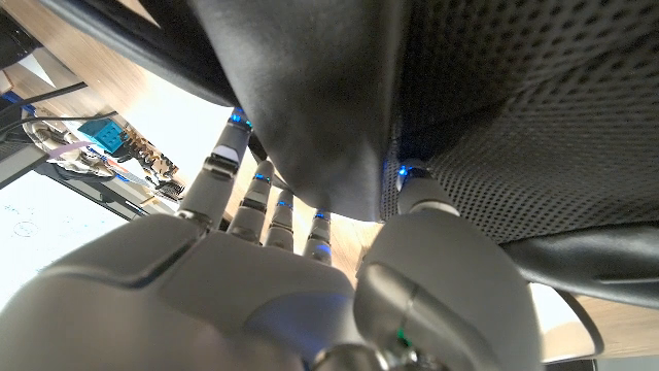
Which has the larger distance to the camera, the point at (88, 124) or the point at (79, 235)? point at (79, 235)
Is the point at (157, 123) nearer the camera than the point at (116, 204), or is it the reverse? point at (157, 123)
Estimate how far from the lens the point at (583, 331) is. Report lengths in m. Number only. 0.205
How far are the point at (157, 123) and the point at (100, 55) from each other? Report lengths in m. Number only. 0.095
the camera and the point at (100, 55) less than 0.6m apart? yes
How far away from the viewer does the point at (136, 201) sit? Report lengths in m. Number only. 1.771
